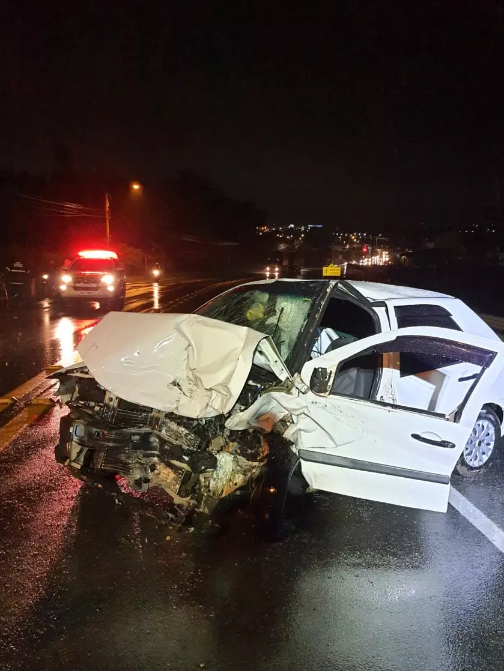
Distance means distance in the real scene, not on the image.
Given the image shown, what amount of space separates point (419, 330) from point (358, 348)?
51 centimetres

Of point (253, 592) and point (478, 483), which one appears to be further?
point (478, 483)

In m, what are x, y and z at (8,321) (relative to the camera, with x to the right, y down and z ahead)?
(-6.35, -0.35, 14.77)

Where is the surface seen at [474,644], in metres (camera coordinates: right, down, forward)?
(1.20, 1.66, 3.03)

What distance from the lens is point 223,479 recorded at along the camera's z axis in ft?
12.3

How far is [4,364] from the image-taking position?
9.35m

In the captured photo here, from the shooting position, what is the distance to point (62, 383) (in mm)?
4489

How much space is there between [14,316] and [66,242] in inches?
1485

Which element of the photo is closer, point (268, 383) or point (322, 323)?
point (268, 383)

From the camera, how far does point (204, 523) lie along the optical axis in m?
4.11

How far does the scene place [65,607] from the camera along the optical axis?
322 cm

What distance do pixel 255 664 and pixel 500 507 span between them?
2764mm

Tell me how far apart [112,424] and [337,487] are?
167 centimetres

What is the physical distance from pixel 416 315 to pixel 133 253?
49.2 metres

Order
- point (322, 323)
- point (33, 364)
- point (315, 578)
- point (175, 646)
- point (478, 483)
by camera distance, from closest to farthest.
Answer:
1. point (175, 646)
2. point (315, 578)
3. point (478, 483)
4. point (322, 323)
5. point (33, 364)

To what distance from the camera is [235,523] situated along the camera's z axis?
13.8ft

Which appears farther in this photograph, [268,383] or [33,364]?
[33,364]

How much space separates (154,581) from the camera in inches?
136

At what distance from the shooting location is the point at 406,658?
2897 millimetres

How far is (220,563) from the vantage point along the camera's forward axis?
3.69 meters

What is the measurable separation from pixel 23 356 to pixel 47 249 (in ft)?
137

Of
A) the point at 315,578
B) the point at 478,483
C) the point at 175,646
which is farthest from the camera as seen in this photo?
the point at 478,483

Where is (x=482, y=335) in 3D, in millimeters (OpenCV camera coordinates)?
(2277, -3, 5519)
